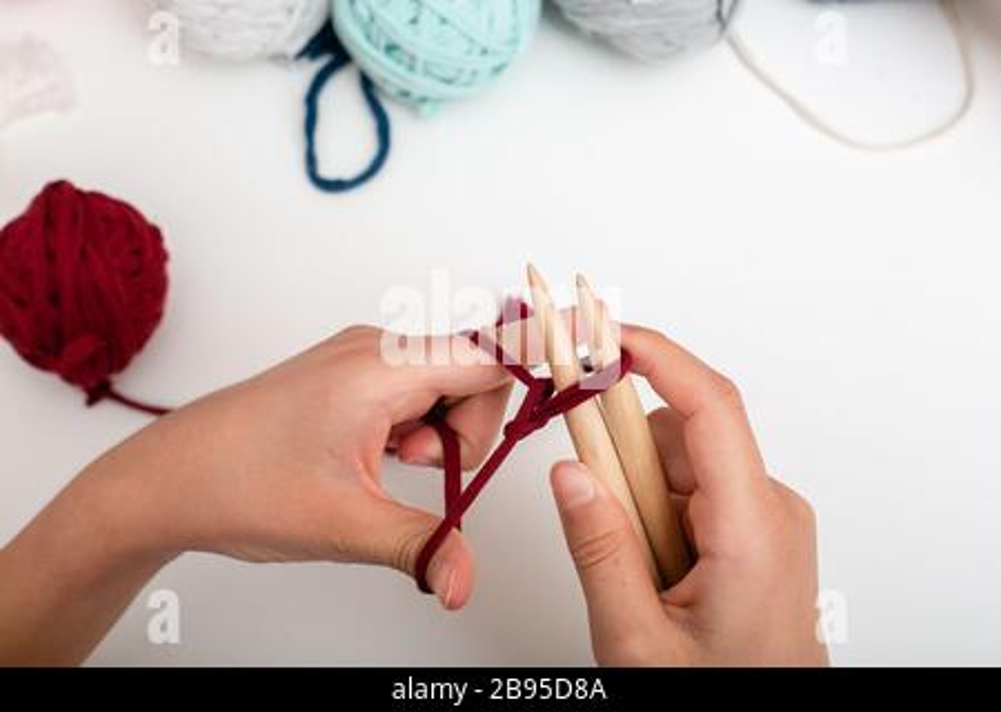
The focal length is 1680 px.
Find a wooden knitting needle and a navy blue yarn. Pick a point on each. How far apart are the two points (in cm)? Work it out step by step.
Wooden knitting needle: at (586, 412), depth ≈ 49.6 cm
Navy blue yarn: at (314, 114), depth ≈ 66.5 cm
Difference in the image plane ≈ 15.0 cm
Depth difference = 66.5 - 49.6 = 16.9 cm
Distance = √(difference in the image plane² + depth difference²) = √(15.0² + 16.9²) = 22.6 cm
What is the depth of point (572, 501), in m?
0.479
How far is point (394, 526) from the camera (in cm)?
47.8
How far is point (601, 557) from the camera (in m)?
0.472
